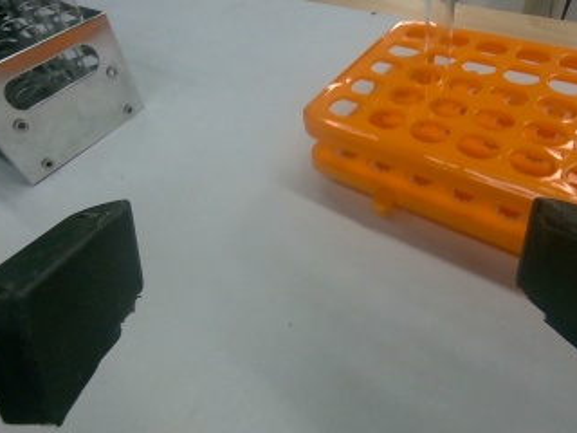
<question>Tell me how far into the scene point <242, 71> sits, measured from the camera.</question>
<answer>~13.2 inches</answer>
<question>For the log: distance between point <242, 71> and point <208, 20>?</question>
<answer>~4.8 inches</answer>
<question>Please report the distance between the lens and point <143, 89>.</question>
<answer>~13.1 inches</answer>
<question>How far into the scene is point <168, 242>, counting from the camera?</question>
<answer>~8.6 inches</answer>
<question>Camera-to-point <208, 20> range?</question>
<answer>~16.2 inches</answer>
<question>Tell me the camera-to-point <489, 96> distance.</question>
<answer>~7.6 inches</answer>
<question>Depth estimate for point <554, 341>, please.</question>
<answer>~6.3 inches</answer>
